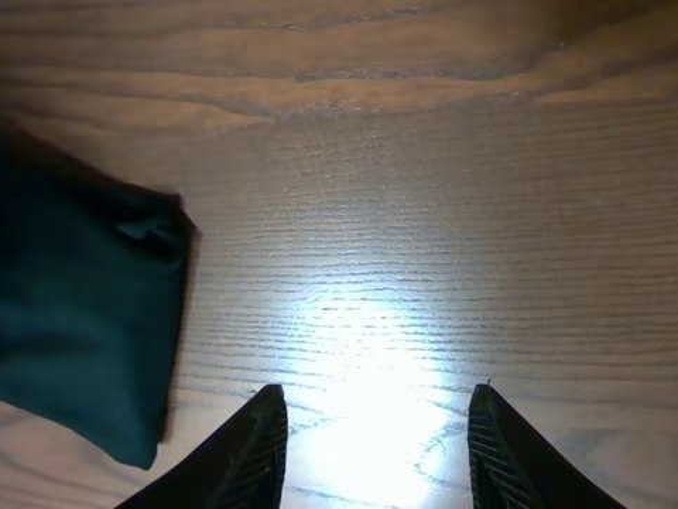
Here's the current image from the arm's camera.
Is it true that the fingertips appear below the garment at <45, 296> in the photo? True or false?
True.
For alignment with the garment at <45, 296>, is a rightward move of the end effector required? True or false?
false
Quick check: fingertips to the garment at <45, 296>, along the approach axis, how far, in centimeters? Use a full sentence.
The remaining forward travel before the fingers are even with the garment at <45, 296> is 16.6 cm.
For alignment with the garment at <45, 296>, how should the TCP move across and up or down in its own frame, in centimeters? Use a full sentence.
The in-plane displacement from the gripper axis to the garment at <45, 296> amounts to 20.3 cm to the left and 6.7 cm down.
